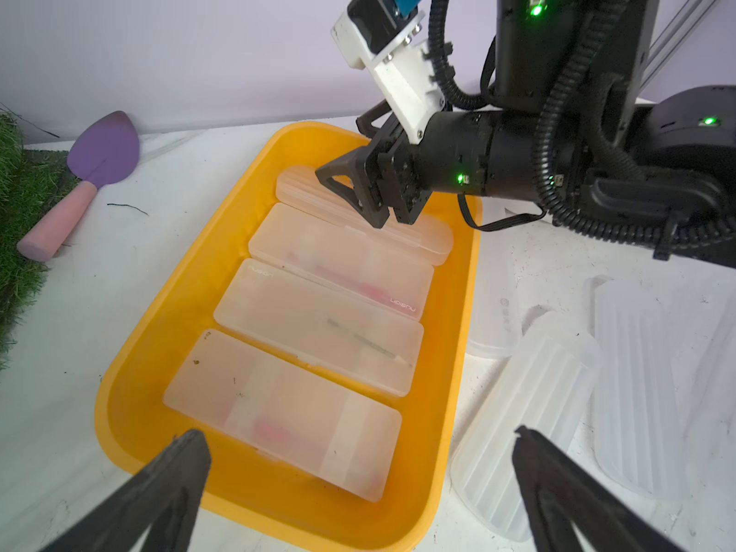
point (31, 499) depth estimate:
236 mm
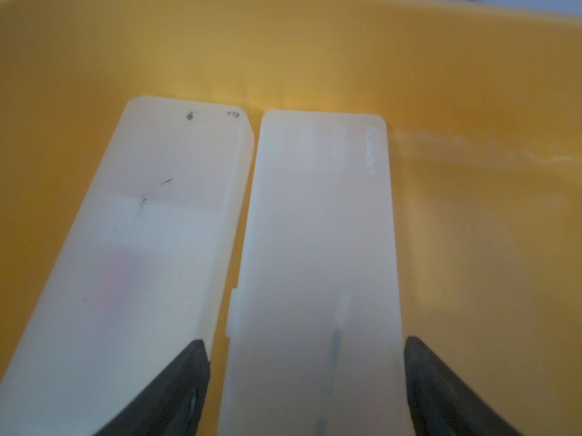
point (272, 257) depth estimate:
116 mm
